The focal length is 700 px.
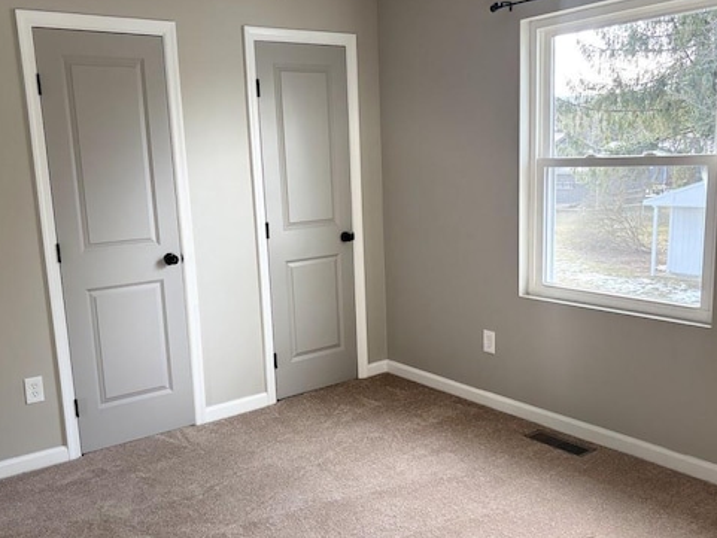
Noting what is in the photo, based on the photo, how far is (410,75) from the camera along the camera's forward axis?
4091mm

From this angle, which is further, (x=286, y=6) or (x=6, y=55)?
(x=286, y=6)

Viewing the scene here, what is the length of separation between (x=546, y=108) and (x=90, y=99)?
2.19 metres

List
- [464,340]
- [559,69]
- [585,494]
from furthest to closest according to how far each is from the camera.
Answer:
1. [464,340]
2. [559,69]
3. [585,494]

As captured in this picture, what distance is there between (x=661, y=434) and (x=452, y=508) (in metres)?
1.02

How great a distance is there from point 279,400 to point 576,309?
1.78 metres

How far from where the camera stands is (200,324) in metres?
3.77

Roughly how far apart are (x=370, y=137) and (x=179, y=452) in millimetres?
2147

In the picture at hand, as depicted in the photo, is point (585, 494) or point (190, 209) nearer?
point (585, 494)

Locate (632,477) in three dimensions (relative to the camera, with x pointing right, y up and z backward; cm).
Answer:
(117, -89, -299)

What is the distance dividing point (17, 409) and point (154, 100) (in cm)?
162

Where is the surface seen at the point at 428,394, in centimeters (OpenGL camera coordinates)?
(41, -74, -415)

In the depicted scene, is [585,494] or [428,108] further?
[428,108]

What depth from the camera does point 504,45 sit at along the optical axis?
3535mm

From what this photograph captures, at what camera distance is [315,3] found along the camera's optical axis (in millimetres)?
3997

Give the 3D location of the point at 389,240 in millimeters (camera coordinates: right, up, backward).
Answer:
(196, 177, -4428)

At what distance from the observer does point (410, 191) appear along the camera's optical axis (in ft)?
13.8

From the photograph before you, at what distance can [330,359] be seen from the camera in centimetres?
432

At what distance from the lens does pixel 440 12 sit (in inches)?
151

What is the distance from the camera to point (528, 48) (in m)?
3.47

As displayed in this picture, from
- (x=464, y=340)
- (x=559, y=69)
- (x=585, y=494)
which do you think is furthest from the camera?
(x=464, y=340)

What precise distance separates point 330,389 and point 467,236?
1.27m

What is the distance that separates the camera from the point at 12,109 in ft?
10.3
